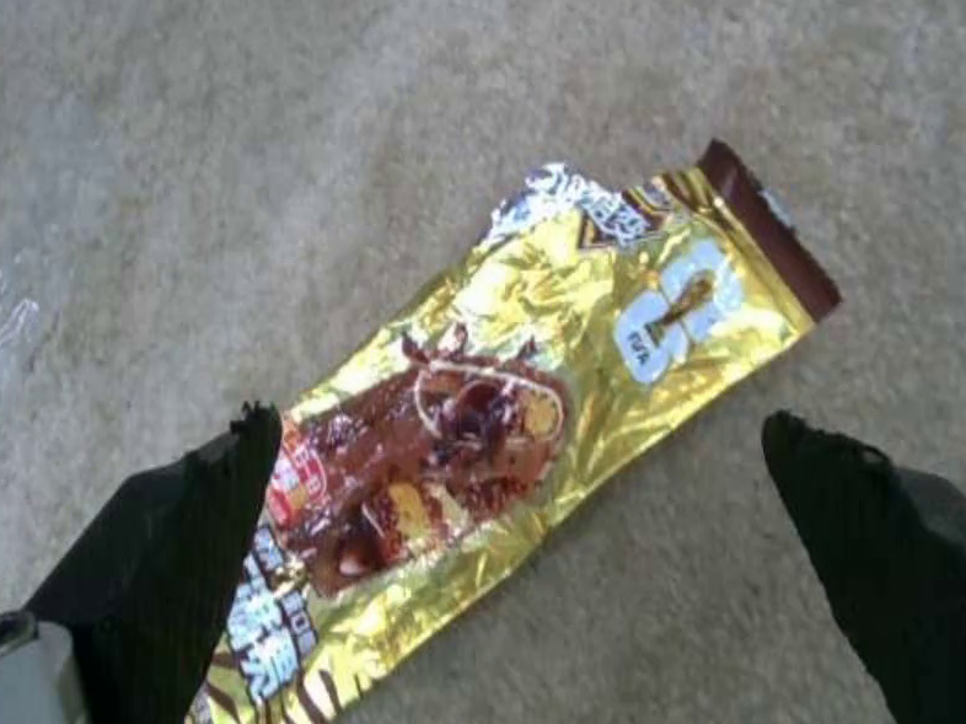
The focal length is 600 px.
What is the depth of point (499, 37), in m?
0.202
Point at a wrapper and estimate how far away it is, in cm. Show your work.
Pixel: (605, 311)
Edge pixels: (343, 364), (512, 571)
Apparent size = √((512 − 343)² + (571 − 364)²) = 267 px
True size ≈ 7.1 cm
Distance from the camera = focal length × true size ÷ apparent size = 600 × 7.1 ÷ 267 = 16.0 cm
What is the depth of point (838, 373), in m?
0.156
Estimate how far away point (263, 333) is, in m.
0.206
